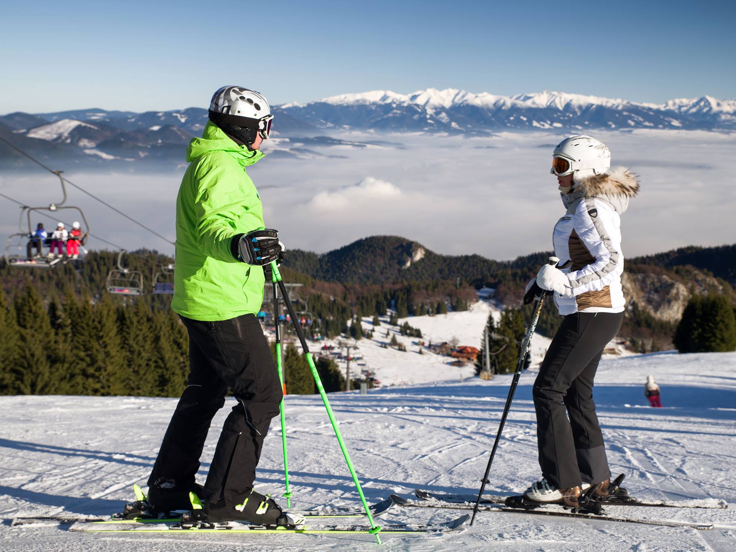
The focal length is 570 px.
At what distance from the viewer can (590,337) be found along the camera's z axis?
10.4 ft

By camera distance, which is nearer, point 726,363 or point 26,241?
point 26,241

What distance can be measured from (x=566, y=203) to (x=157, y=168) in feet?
62.5

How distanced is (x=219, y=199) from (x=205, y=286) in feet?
1.42

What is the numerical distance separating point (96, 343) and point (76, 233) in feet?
65.0

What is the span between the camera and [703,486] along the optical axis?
405 centimetres

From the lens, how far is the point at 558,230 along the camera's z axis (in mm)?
3276

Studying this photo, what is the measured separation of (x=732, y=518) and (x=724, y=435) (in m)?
3.45

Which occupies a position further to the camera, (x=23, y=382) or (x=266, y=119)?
(x=23, y=382)

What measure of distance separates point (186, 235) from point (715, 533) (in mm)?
3122

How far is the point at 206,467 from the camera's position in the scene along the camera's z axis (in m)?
4.81

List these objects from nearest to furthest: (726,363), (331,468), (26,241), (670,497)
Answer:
(670,497), (331,468), (26,241), (726,363)

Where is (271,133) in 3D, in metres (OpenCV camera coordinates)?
(-0.51, -0.75, 3.05)

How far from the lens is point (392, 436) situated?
6.10 meters

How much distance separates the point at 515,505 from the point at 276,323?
1.78 metres

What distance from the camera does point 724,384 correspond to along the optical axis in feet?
51.1

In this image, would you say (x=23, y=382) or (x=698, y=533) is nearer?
(x=698, y=533)

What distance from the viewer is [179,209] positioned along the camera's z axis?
2.86 m

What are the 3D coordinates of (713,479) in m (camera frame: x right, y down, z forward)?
(2.58, 1.52, 4.21)

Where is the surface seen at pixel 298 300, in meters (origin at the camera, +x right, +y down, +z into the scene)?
(-2.42, 0.85, 20.15)

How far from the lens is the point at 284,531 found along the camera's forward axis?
9.61ft

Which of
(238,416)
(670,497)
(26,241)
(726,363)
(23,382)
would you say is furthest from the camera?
(23,382)

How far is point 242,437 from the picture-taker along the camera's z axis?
9.34 feet
